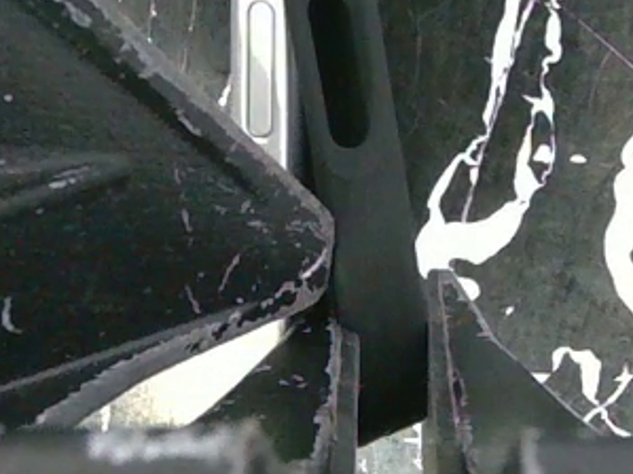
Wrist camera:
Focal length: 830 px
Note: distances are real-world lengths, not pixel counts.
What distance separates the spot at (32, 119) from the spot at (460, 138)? 0.114 metres
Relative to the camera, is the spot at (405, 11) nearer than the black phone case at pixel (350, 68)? Nope
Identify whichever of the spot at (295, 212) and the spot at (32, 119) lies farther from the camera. The spot at (295, 212)
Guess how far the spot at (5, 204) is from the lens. 0.074 metres
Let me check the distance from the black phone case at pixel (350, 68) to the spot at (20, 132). 0.044 metres
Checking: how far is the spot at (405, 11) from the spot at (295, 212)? 0.088 metres
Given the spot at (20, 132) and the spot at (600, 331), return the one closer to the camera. The spot at (20, 132)
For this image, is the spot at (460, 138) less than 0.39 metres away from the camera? Yep
